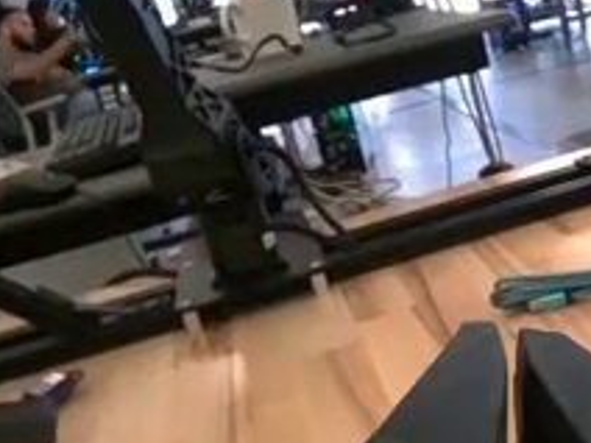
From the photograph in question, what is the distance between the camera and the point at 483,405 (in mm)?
80

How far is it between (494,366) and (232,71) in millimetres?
1111

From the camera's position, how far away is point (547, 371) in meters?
0.087

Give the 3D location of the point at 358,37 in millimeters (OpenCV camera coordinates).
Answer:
(84, -238, 1166)

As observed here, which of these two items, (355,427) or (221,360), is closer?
(355,427)

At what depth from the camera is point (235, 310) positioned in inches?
29.81

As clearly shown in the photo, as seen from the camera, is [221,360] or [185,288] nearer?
[221,360]

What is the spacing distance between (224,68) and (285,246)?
0.475 metres

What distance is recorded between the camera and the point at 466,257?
0.738 meters

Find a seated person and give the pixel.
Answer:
(20, 65)

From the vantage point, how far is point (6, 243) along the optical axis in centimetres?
103.8

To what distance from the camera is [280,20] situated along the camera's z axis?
4.118 feet

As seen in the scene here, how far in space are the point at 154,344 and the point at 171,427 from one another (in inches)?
6.08

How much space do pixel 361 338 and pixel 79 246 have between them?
19.95 inches

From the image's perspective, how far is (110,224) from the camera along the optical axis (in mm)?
1062

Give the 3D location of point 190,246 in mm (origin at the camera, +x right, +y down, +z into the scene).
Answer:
(-94, 23, 882)

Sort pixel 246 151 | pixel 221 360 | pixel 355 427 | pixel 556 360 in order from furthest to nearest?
pixel 246 151, pixel 221 360, pixel 355 427, pixel 556 360

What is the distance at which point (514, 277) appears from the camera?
0.634 meters
